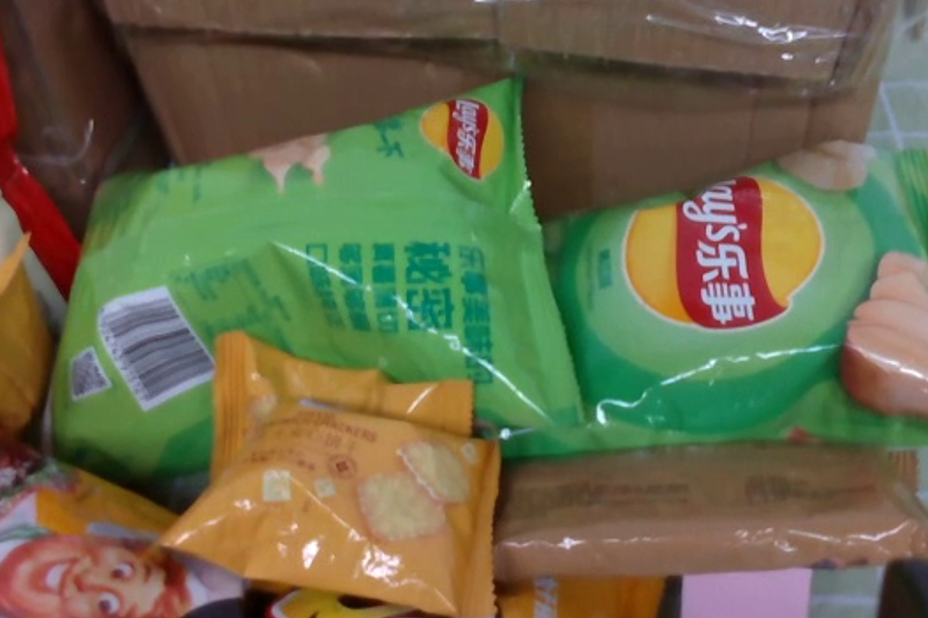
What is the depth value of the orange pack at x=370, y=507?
Around 28.2cm
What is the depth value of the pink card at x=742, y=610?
Around 30.8cm
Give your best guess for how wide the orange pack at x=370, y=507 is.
Around 5.0cm
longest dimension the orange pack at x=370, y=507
Around 7.5cm
